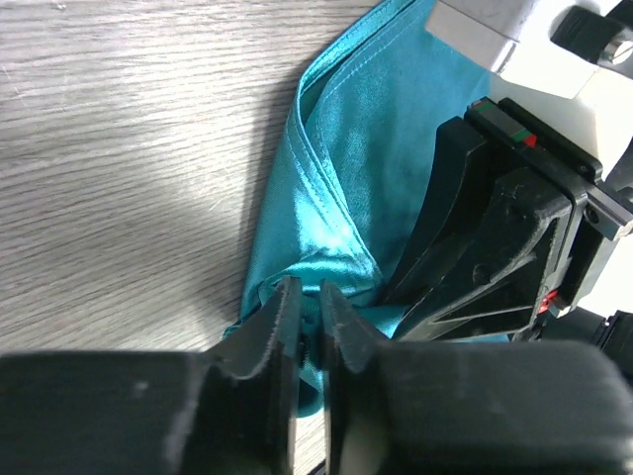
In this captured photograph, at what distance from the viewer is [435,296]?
0.584 feet

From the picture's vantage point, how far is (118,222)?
116mm

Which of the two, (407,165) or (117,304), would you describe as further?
(407,165)

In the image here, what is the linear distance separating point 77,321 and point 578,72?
162 mm

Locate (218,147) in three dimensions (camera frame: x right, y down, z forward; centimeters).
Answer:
(-3.3, -3.1, 12.9)

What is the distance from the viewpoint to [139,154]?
11.4 centimetres

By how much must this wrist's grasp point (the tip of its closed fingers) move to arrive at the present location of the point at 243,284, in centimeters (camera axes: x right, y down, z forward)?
(-2.6, 0.0, 0.8)

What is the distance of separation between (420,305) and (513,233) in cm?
6.1

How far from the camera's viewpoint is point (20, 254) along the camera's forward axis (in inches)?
4.03

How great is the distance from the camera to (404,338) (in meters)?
0.19

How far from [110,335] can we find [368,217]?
0.405 feet

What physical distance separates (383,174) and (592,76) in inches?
3.71

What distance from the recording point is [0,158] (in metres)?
0.09

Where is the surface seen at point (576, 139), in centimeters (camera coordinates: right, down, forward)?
(8.9, -3.4, 13.2)

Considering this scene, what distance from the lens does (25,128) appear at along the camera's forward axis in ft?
0.31

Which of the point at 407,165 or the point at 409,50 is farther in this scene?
the point at 407,165

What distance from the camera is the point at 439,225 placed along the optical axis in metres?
0.18

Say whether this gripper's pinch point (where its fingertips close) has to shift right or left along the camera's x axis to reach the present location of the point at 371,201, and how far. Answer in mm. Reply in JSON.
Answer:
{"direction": "right", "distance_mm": 30}

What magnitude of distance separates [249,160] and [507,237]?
0.10 metres

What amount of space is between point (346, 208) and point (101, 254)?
0.309 feet

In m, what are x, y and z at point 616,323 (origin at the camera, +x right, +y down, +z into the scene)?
(0.334, 0.093, 0.429)

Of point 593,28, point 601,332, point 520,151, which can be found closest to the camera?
point 593,28

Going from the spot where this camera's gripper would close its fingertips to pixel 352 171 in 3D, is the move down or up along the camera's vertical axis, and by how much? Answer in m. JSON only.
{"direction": "up", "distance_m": 0.049}

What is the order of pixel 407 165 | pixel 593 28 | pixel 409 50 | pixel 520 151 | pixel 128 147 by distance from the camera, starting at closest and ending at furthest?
pixel 593 28 → pixel 128 147 → pixel 520 151 → pixel 409 50 → pixel 407 165

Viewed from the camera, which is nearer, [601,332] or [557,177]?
[557,177]

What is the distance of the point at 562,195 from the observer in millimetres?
126

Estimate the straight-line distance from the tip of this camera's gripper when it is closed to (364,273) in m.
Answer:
0.05
